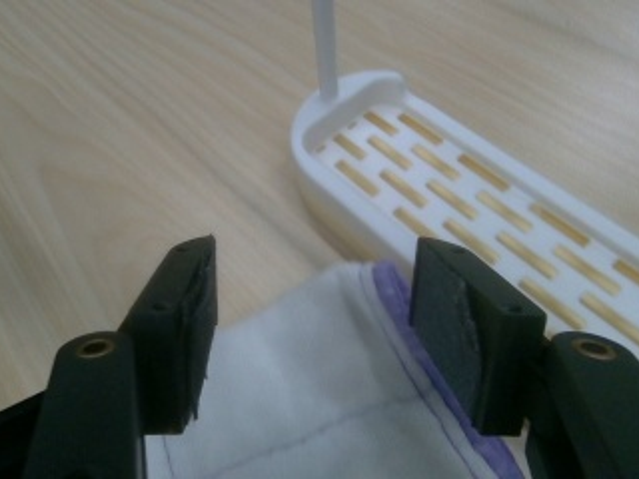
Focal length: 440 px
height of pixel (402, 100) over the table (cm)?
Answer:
1.7
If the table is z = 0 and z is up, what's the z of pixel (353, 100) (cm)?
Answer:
2.3
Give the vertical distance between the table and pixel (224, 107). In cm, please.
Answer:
0.0
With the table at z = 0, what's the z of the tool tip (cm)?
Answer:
5.2
